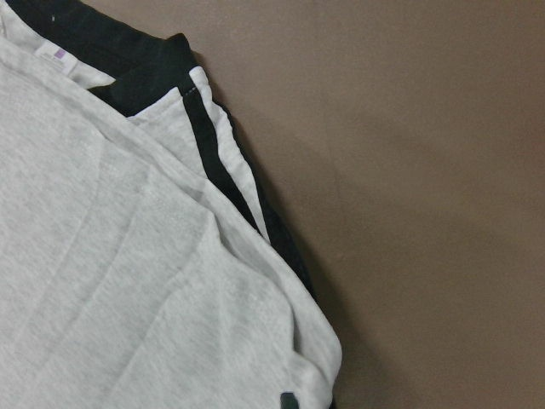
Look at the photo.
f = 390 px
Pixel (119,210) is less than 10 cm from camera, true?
No
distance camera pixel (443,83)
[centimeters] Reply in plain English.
From where the picture was taken, pixel (443,83) is about 17.1 cm away.
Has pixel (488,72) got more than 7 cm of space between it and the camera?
Yes
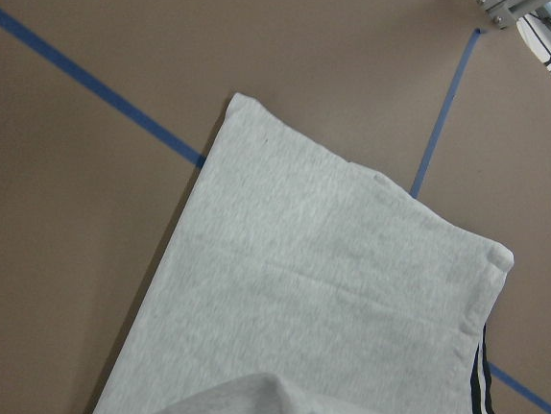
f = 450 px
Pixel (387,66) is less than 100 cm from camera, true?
Yes
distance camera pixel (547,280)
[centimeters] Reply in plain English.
From where the picture was taken, pixel (547,280) is about 53.8 cm away.
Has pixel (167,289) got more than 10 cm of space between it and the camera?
Yes
